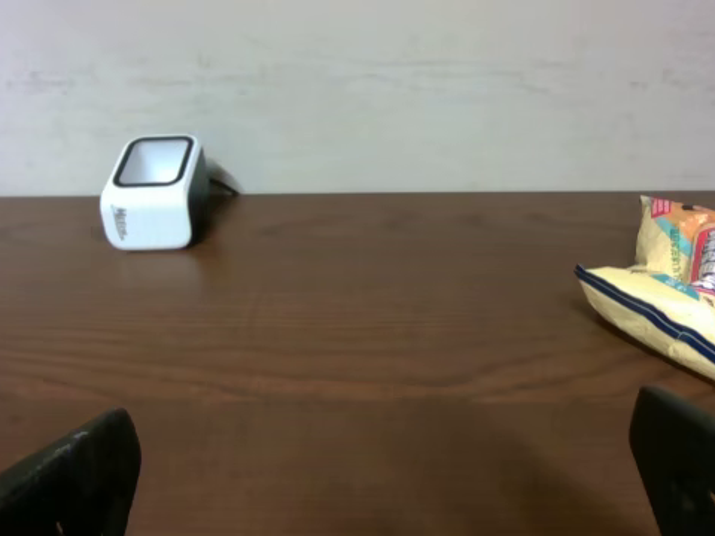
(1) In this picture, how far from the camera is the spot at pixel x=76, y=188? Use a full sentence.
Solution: The camera sees the spot at pixel x=76, y=188 at a depth of 0.611m.
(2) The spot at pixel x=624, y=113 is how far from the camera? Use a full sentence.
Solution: The depth of the spot at pixel x=624, y=113 is 0.541m.
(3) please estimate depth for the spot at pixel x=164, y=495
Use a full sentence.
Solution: Relative to the camera, the spot at pixel x=164, y=495 sits at a depth of 0.269m.
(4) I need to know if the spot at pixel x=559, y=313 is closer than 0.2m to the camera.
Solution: no
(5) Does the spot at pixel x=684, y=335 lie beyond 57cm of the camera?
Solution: no
